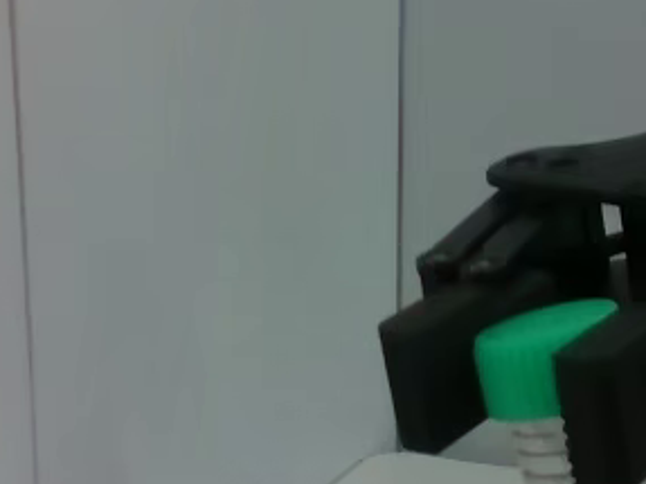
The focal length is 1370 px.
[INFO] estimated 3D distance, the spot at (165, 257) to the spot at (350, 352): 23 cm
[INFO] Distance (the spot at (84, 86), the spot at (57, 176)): 4 cm
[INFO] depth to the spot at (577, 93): 80 cm
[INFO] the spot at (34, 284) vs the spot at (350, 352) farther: The spot at (350, 352)
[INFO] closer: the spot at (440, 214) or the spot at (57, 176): The spot at (57, 176)
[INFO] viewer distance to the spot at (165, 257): 60 cm
